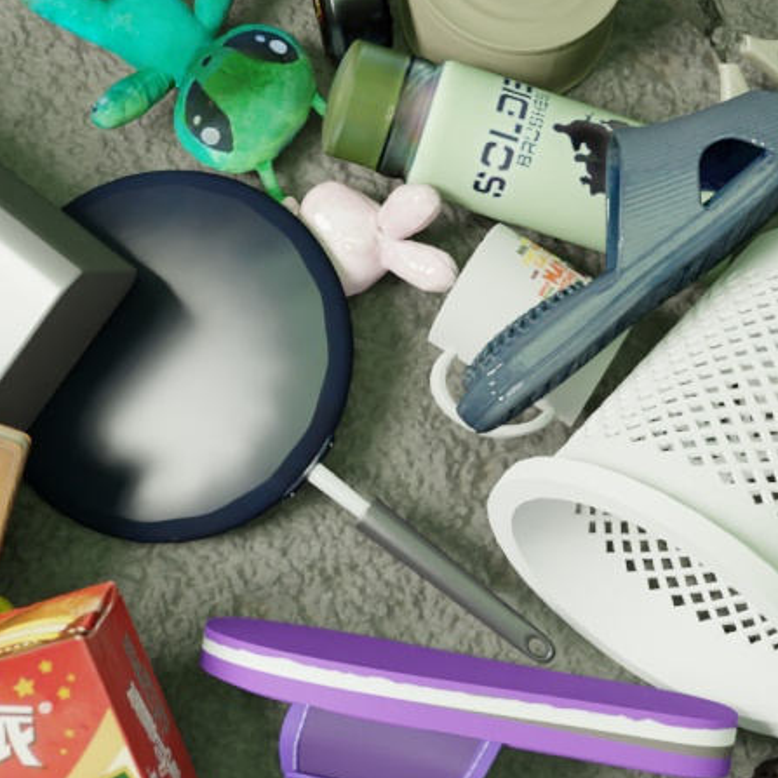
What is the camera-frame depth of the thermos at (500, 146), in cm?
87.5
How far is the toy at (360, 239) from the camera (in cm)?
86.6
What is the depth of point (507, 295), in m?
0.82
